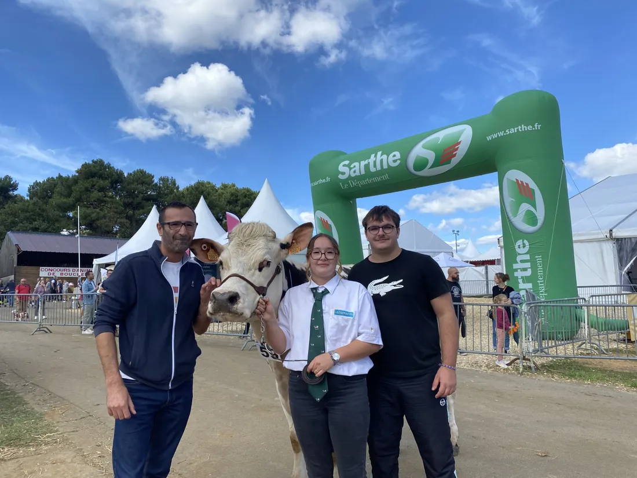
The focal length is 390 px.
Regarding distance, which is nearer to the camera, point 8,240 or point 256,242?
point 256,242

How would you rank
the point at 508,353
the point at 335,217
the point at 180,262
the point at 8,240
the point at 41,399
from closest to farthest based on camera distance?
1. the point at 180,262
2. the point at 41,399
3. the point at 508,353
4. the point at 335,217
5. the point at 8,240

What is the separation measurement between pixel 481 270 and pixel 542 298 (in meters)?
16.3

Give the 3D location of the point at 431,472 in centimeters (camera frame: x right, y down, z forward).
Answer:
(66, 137, 231)

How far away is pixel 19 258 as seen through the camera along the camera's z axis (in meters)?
29.1

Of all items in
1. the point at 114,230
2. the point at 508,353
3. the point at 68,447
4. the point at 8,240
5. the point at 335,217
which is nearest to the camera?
the point at 68,447

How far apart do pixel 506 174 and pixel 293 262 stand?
747 cm

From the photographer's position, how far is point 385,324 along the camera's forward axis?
2316 millimetres

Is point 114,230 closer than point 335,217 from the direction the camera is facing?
No

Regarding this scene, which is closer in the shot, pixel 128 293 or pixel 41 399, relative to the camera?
pixel 128 293

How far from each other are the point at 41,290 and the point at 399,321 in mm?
19648

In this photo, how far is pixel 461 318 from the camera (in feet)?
25.7

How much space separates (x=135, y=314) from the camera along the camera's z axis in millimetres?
2166

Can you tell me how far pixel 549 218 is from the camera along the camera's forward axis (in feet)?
27.6

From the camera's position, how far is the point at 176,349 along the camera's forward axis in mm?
2213

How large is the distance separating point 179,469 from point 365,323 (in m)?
2.57

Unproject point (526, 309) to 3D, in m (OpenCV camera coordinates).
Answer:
(3.73, 1.26, 7.01)

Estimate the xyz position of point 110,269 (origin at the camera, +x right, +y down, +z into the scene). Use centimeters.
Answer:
(-1063, 154, 2000)

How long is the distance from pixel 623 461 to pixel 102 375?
285 inches

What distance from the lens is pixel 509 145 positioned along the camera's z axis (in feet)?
28.9

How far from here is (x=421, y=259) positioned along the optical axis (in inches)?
93.7

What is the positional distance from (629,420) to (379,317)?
4.41m

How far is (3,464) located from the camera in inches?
135
